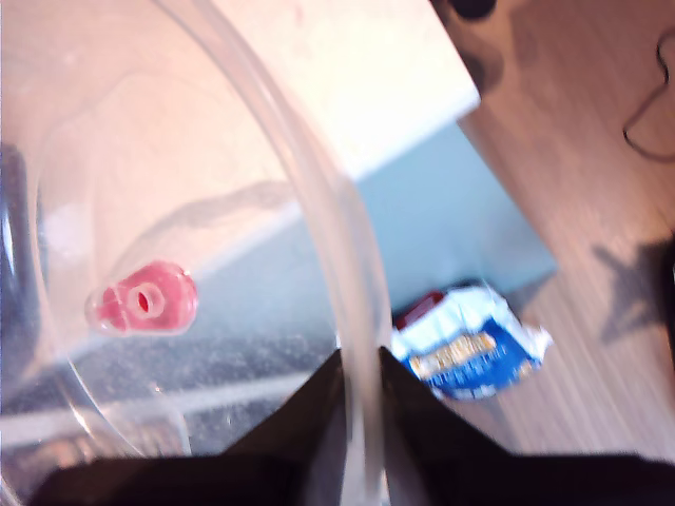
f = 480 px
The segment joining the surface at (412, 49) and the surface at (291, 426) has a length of 22.3 centimeters.
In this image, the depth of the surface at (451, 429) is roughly 8.7 centimeters.
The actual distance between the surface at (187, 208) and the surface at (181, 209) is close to 0.2 centimeters.
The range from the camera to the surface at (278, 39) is 29.5 centimeters.
